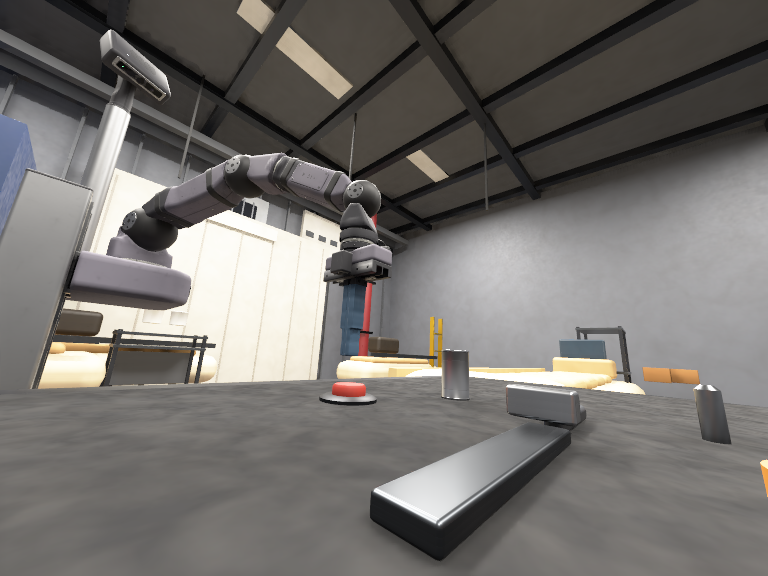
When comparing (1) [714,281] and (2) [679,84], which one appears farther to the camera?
(1) [714,281]

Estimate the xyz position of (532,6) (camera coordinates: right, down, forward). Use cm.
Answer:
(174.0, -329.9, 332.3)

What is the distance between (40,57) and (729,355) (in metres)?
10.814

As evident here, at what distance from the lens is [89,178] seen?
729 millimetres

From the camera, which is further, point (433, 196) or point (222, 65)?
point (433, 196)

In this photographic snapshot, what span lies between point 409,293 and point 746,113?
737.4cm

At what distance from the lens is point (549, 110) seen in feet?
15.359

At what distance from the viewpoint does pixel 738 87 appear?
13.546 ft

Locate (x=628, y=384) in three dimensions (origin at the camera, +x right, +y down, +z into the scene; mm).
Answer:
(3082, 1216, 3574)

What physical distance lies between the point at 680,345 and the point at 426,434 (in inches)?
269.69

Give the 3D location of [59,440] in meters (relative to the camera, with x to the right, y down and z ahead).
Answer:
(-0.243, 0.114, 0.212)

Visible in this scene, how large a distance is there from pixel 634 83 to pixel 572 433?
6055 millimetres

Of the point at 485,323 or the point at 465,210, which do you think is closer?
the point at 485,323

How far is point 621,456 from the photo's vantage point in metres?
0.250

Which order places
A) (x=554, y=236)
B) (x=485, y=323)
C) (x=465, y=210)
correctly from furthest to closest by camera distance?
1. (x=465, y=210)
2. (x=485, y=323)
3. (x=554, y=236)

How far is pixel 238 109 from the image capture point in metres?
4.766

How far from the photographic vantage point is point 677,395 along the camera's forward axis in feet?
15.623

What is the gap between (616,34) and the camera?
3.424 metres

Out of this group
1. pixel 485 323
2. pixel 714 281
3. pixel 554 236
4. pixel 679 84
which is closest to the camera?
pixel 679 84

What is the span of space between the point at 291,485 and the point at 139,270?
2.171 feet

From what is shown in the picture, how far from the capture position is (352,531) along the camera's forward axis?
0.124 meters

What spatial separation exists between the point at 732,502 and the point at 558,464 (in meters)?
0.091

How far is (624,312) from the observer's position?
544.1cm
